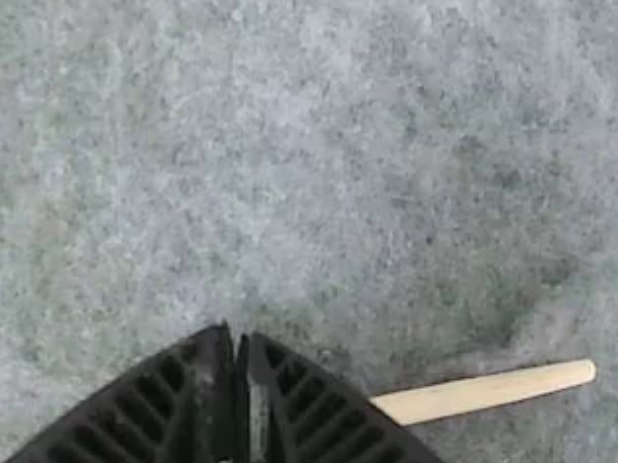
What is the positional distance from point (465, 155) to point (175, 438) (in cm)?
8.7

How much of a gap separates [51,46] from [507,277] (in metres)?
0.093

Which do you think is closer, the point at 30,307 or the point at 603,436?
the point at 30,307

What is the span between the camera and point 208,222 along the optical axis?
6.02 inches

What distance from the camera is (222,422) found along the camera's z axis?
124 mm

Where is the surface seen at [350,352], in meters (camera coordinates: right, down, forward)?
(0.007, 0.021, 0.158)

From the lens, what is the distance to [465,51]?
6.85 inches

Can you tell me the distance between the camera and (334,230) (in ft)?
0.526

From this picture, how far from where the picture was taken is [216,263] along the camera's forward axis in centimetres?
15.2

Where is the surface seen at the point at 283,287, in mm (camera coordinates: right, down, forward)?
(-4, 10, 156)

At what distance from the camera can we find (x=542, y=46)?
0.180 m

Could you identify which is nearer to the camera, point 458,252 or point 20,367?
point 20,367

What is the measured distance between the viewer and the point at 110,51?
0.496 feet

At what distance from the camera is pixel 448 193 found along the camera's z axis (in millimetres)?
169

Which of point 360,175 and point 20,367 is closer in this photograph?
point 20,367

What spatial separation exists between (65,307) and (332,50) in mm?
67

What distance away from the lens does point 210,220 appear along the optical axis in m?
0.153

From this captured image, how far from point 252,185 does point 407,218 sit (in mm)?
30

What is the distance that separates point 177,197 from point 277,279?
0.89 inches

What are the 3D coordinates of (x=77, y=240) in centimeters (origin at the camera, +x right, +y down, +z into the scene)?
(-3.8, 0.1, 14.5)
